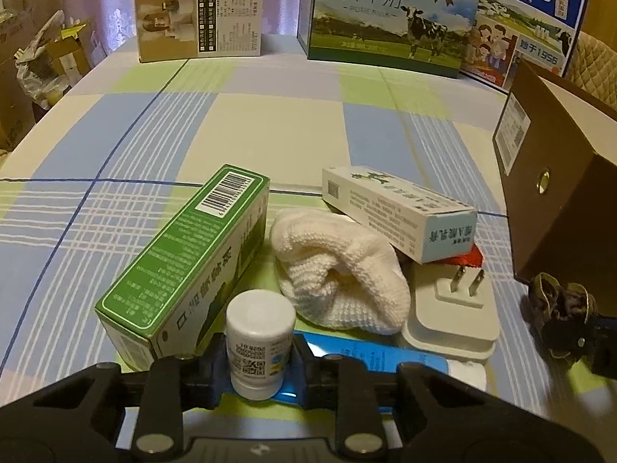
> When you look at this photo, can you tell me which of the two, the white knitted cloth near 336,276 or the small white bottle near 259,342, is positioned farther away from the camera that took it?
white knitted cloth
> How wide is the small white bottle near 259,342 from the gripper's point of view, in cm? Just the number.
2.5
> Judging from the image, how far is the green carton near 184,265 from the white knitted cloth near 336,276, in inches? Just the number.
3.1
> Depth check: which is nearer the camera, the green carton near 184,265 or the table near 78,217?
green carton
